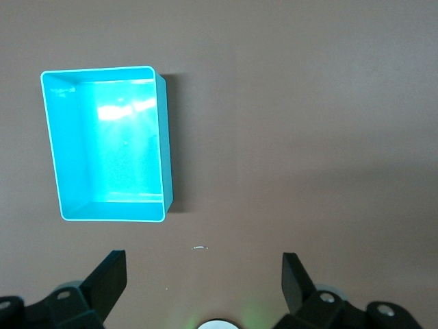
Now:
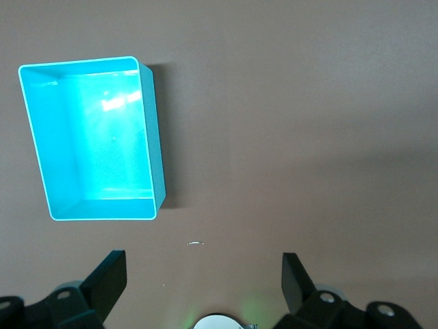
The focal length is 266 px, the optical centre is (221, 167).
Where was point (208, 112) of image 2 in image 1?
[217, 120]
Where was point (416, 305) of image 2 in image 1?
[415, 316]
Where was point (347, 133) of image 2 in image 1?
[349, 145]
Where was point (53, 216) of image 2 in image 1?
[64, 216]
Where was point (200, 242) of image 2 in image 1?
[204, 247]
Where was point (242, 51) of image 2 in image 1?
[251, 64]
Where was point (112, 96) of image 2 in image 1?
[126, 103]
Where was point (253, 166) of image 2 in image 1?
[258, 174]
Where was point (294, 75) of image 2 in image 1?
[300, 88]
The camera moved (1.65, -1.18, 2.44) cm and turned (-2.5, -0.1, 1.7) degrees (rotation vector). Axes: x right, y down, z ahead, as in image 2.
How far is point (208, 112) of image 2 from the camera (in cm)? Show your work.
Same point in image 1: (217, 120)
Lens distortion: small
Without the rotation = (217, 120) rotated by (2.5, 0.1, -1.7) degrees = (216, 108)
Shift in x = 216 - 208 = 8 px, too small to triangulate
Depth by eye: about 58.8 cm
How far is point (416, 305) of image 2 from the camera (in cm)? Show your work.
Same point in image 1: (415, 316)
Lens distortion: small
Without the rotation = (415, 316) rotated by (2.5, 0.1, -1.7) degrees = (415, 296)
Shift in y = 296 - 305 = -9 px, too small to triangulate
Depth by eye: about 65.7 cm
